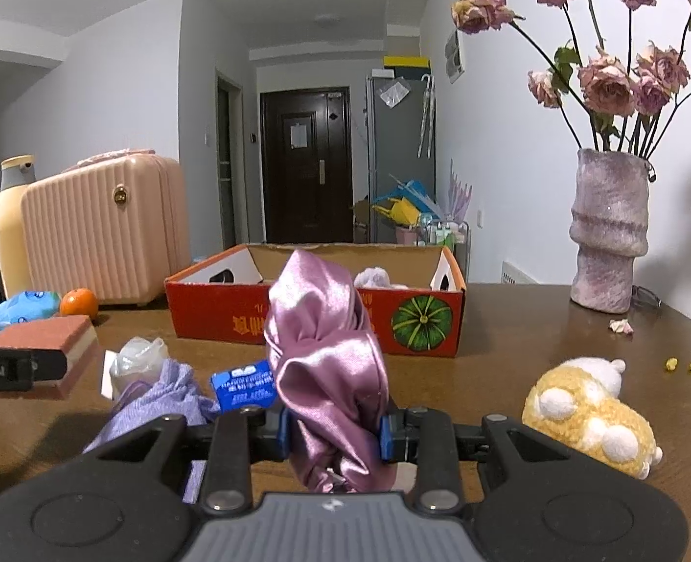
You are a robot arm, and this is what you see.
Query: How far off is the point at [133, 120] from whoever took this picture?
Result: About 2382 millimeters
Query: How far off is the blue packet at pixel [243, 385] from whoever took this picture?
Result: About 258 millimeters
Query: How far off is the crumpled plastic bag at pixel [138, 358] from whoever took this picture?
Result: About 245 millimeters
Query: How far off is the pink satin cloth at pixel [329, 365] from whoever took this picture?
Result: About 106 millimeters
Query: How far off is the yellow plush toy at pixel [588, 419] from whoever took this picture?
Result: About 172 millimeters
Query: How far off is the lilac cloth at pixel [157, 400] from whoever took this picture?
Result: About 207 millimeters
